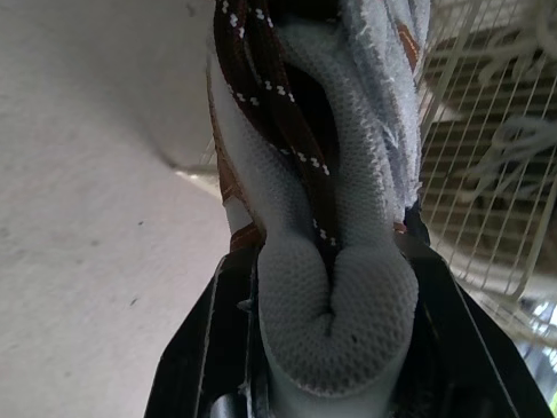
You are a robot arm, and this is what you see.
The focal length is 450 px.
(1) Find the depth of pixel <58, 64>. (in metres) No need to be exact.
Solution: 0.26
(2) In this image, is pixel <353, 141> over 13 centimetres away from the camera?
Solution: no
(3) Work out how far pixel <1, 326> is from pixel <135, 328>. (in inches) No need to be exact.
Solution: 3
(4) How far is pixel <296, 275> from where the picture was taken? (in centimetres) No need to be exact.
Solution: 7
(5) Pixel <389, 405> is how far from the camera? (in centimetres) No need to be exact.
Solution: 7
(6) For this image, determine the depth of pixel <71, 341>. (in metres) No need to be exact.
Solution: 0.28
